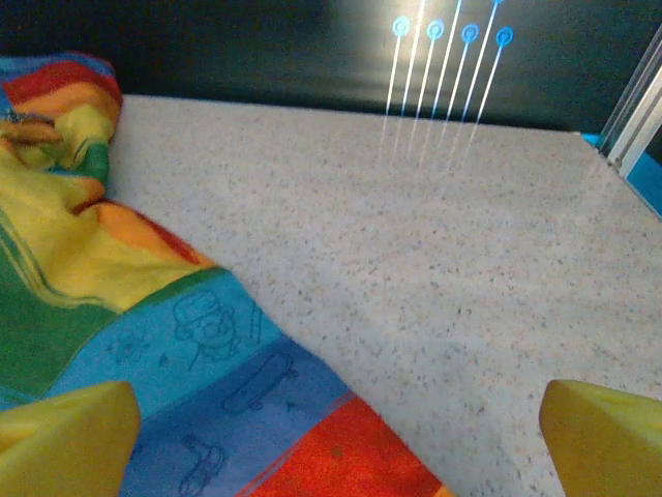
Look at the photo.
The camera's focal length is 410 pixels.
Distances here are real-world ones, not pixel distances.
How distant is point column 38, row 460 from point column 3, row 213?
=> about 8.3 in
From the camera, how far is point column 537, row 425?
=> about 7.9 in
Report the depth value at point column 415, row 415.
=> about 7.8 in
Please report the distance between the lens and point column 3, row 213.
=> about 8.7 in
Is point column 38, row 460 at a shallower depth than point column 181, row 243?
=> yes
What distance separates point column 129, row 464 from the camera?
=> about 6.1 in
